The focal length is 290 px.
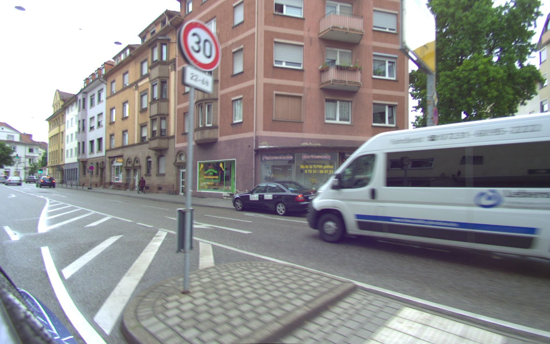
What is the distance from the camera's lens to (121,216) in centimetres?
1165

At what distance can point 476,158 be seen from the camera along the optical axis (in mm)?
4733

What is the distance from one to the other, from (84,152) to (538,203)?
52.8 meters

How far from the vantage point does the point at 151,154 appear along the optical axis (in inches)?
1095

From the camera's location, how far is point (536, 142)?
418 centimetres

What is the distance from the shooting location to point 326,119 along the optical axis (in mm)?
18906

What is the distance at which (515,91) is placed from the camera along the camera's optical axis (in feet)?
61.6

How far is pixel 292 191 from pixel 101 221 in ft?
23.6

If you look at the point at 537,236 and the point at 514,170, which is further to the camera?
the point at 514,170

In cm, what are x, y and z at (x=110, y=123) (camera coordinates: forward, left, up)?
(3620, 2035, 583)

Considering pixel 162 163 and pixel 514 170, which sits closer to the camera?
pixel 514 170

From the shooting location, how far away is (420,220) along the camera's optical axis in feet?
16.9

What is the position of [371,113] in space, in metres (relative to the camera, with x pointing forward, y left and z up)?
(19.41, -6.82, 3.79)

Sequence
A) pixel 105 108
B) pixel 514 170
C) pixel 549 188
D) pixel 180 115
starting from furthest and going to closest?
pixel 105 108, pixel 180 115, pixel 514 170, pixel 549 188

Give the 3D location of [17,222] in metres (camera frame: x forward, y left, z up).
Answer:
(9.81, 8.71, -1.73)

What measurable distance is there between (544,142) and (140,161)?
3090cm

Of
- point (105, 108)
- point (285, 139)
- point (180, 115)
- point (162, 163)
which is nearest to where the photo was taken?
point (285, 139)

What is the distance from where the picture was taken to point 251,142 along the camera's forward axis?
702 inches

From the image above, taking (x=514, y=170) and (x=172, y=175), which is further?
(x=172, y=175)

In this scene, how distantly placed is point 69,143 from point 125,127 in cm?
2606

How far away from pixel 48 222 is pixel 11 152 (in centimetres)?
8970

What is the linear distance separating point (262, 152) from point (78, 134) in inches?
1572

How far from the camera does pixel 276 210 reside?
12449 mm
